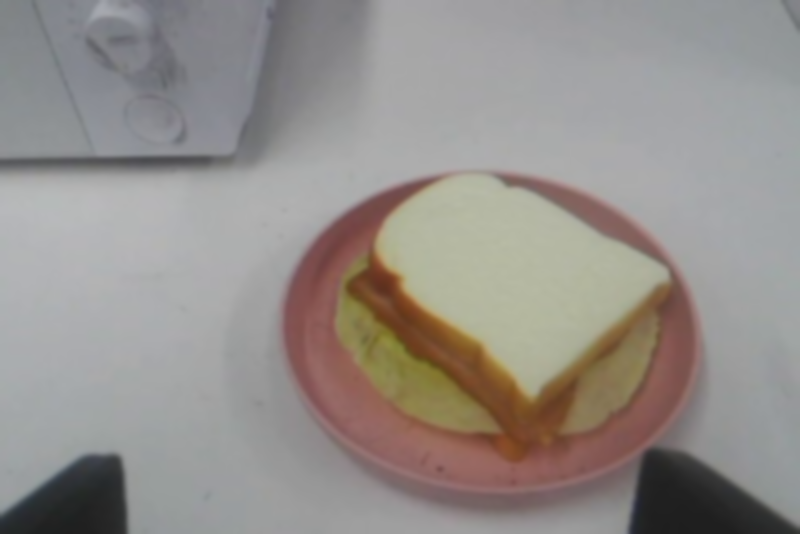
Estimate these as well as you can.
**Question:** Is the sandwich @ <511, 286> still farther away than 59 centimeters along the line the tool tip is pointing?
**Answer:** No.

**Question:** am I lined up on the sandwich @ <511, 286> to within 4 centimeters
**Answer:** No.

